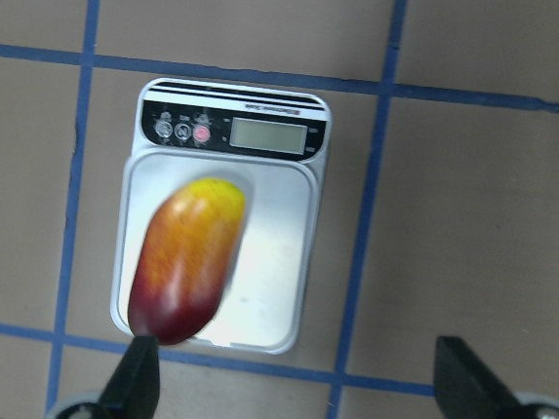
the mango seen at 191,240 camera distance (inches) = 11
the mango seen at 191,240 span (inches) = 4
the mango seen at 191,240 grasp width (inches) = 2
